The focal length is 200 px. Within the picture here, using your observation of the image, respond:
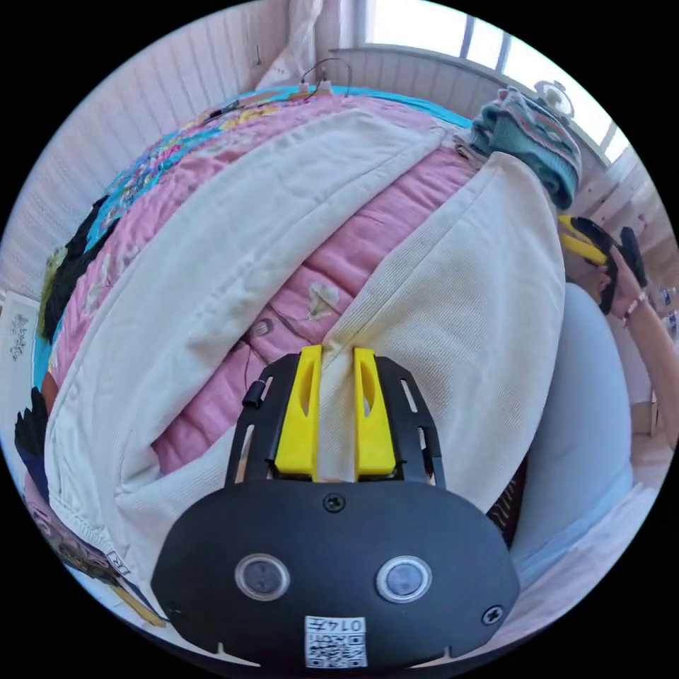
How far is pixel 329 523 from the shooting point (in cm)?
4.1

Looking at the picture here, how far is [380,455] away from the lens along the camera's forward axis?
0.214ft

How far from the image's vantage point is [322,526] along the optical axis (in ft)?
0.13

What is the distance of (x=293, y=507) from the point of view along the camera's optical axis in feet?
0.14

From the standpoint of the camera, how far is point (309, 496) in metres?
0.05

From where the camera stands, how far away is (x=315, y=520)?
0.04 m

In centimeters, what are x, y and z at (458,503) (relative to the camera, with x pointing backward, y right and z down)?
(-4.4, 3.6, 4.8)

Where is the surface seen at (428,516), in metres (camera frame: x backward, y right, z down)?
(-0.041, 0.024, 0.048)

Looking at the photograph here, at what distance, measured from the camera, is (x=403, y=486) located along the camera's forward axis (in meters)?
0.05

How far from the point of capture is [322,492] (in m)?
0.05

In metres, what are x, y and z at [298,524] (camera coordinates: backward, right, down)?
(-0.040, -0.012, 0.048)

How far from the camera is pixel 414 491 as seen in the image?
0.159ft
